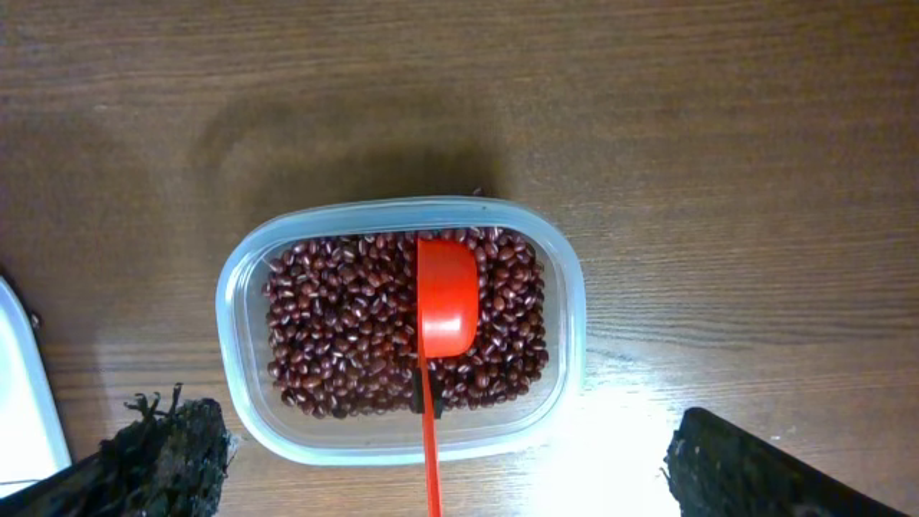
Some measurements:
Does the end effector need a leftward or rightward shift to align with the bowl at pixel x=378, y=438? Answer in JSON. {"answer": "left"}
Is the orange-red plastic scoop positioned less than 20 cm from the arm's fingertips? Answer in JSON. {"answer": true}
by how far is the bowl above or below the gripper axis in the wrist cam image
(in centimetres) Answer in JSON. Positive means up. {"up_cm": -10.0}
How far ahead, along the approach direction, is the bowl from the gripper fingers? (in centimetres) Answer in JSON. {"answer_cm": 9.4}
